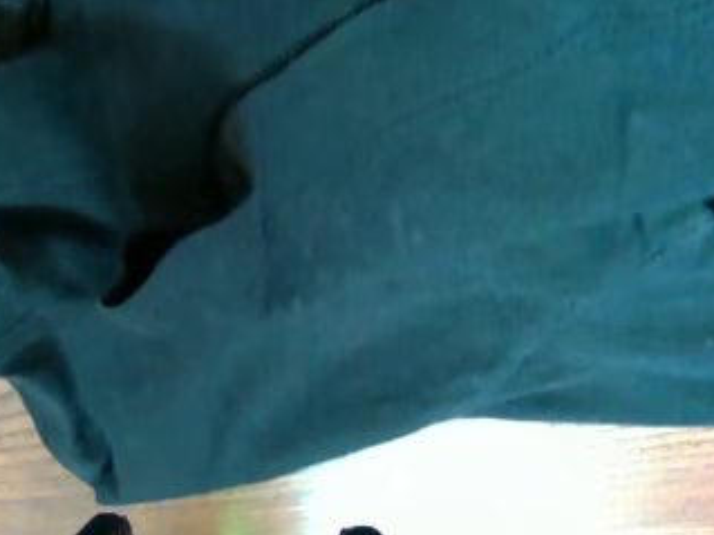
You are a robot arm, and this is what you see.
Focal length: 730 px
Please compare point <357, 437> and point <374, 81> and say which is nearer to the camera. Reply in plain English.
Point <374, 81> sits closer.
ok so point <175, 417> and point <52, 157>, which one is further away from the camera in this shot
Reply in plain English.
Point <175, 417> is further away.
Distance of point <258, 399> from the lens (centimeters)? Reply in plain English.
19.1 cm from the camera.
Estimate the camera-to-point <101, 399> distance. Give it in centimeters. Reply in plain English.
Its depth is about 18.1 cm.
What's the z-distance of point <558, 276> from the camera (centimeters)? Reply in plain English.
17.7 cm or so.
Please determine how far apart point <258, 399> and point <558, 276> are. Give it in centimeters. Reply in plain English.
approx 8.0 cm
